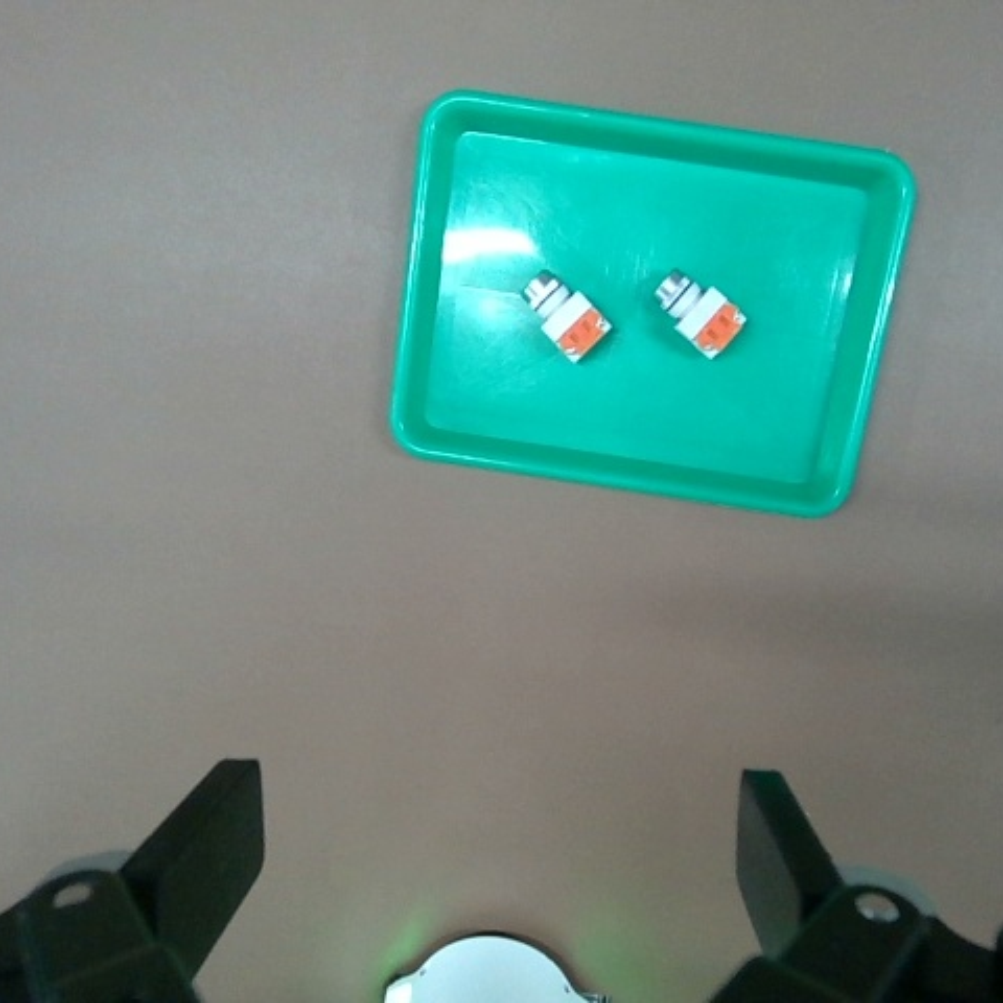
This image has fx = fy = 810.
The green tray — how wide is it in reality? 33.4 cm
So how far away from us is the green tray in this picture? 57.1 cm
